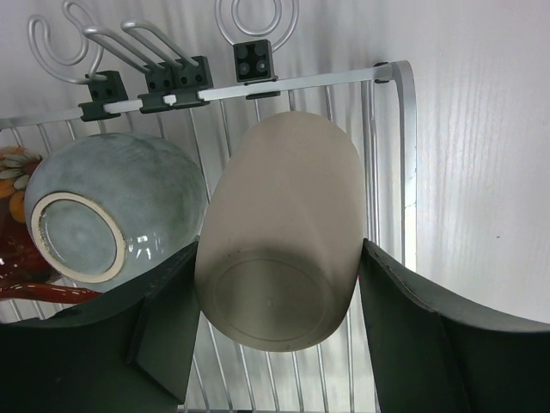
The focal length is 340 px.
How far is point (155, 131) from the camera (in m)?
0.283
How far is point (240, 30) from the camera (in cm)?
25.2
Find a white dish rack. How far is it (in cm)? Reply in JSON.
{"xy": [325, 378], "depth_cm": 36.2}
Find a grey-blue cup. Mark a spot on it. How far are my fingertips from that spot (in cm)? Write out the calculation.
Where the fingertips would meet: at (281, 250), depth ≈ 14.9 cm
Grey-blue cup: at (115, 201), depth ≈ 16.6 cm
Ahead = object depth − fingertip depth = 16.6 − 14.9 = 1.7 cm
Right of the fingertips ≈ -8.3 cm
Down from the fingertips ≈ -2.2 cm
Distance = √(ahead² + right² + down²) = √(1.7² + (-8.3)² + (-2.2)²) = 8.8 cm
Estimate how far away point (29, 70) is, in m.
0.279
